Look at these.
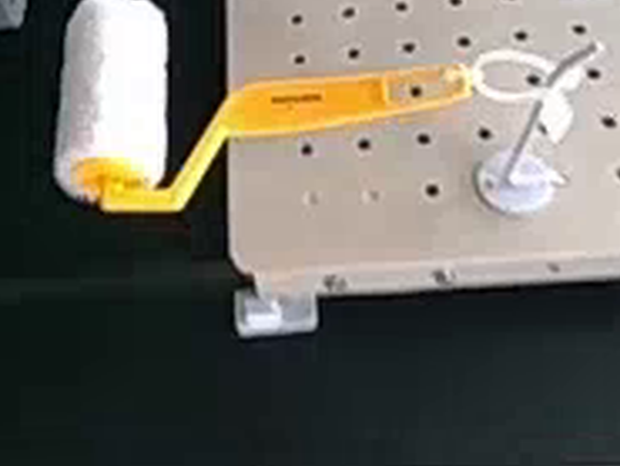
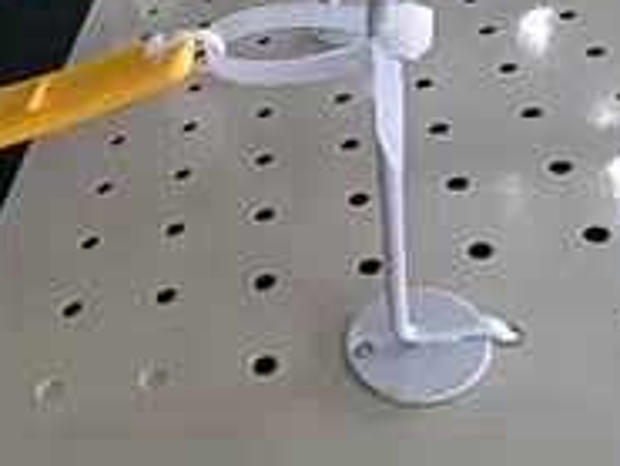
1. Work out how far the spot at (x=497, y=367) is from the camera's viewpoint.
Its depth is about 0.173 m.
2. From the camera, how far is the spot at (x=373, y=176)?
0.232 m, roughly.
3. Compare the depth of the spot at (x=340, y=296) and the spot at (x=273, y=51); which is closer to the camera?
Going with the spot at (x=340, y=296).
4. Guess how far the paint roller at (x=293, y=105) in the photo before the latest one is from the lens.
The depth is 0.282 m.
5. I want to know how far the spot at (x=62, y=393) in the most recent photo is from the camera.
The camera is 0.185 m from the spot at (x=62, y=393) in the most recent photo.
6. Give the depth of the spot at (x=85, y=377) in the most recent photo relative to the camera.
0.188 m from the camera.
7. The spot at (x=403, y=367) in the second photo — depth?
Looks like 0.173 m.
